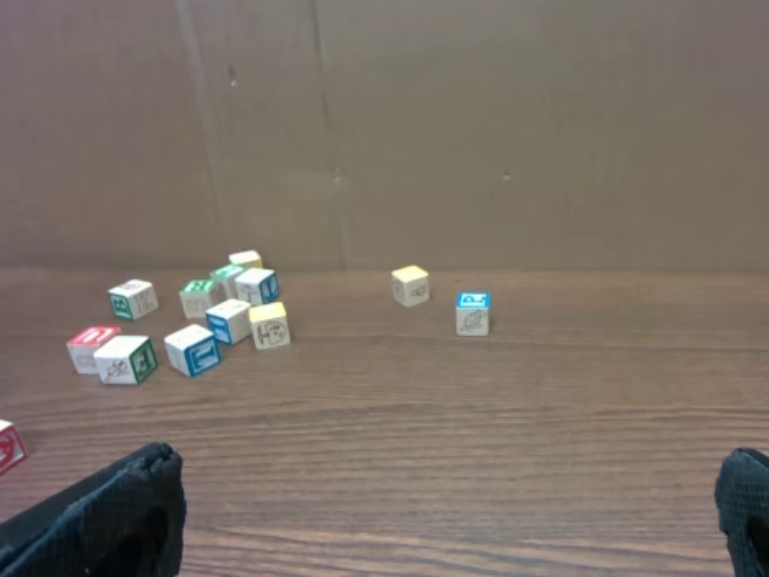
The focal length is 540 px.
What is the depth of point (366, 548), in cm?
29.4
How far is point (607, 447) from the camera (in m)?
0.360
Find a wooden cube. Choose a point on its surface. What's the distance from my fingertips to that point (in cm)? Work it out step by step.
Where the fingertips would meet: pixel (462, 474), depth: about 9.5 cm
Wooden cube: pixel (128, 361), depth: about 43.6 cm
Forward = object depth - fingertip depth = 43.6 - 9.5 = 34.1 cm
Right of the fingertips: about -27.4 cm
Down from the fingertips: about 3.4 cm
Straight-line distance = sqrt(forward^2 + right^2 + down^2) = sqrt(34.1^2 + (-27.4)^2 + 3.4^2) = 43.9 cm
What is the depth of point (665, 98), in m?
0.544
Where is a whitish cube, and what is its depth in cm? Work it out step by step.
Pixel: (194, 354)
Edges: (182, 329), (204, 371)
Size in the image = sqrt((204 - 182)^2 + (371 - 329)^2) = 47 px
Actual size: about 4.2 cm
Distance = focal length * actual size / size in the image = 540 * 4.2 / 47 = 48.3 cm
